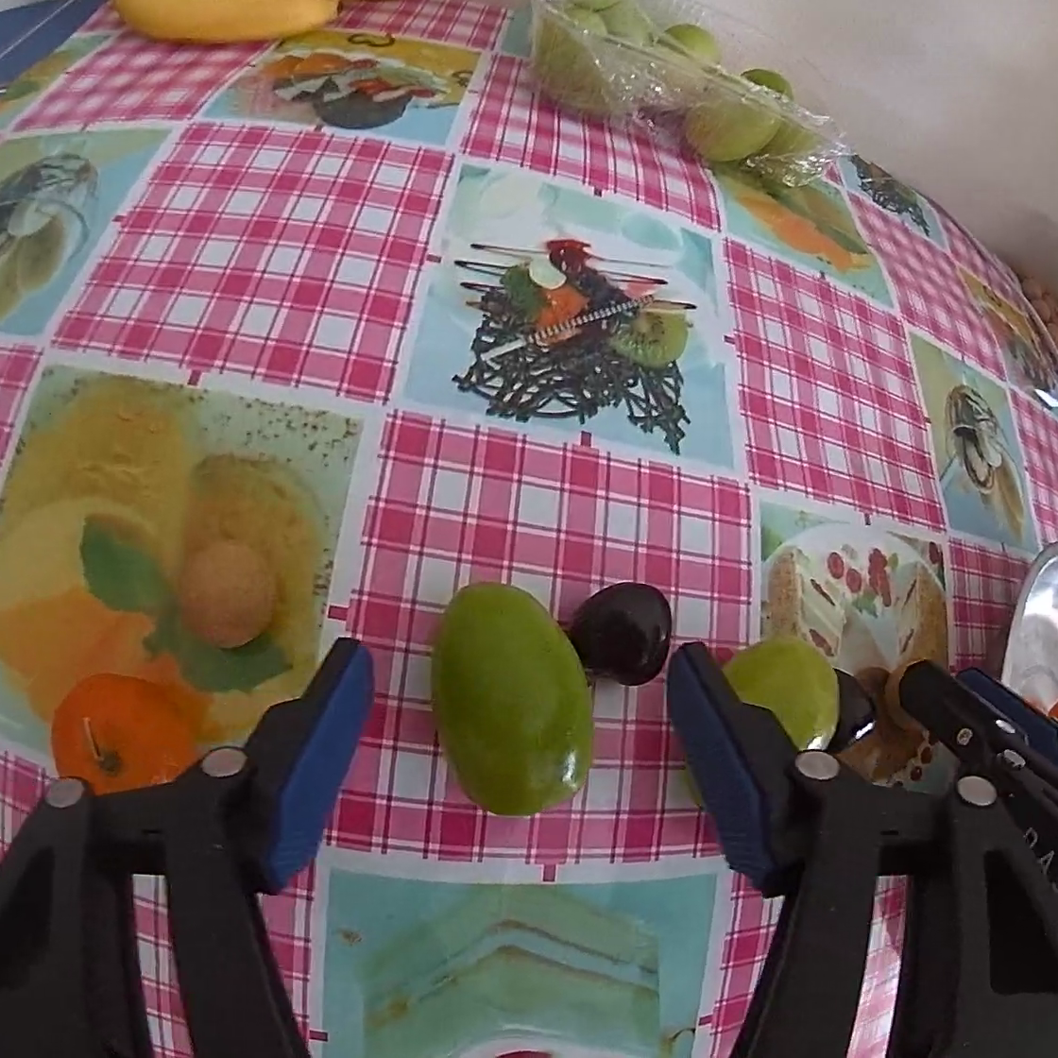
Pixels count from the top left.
If the gripper drifted off the green fruit at pixel (512, 702) and ended up over the orange at pixel (118, 731), which way did it drift, right or left?
Answer: left
Which way would a fan aimed from the green fruit at pixel (512, 702) at the orange at pixel (118, 731) push the air, right or left as seen by the camera?
Answer: left
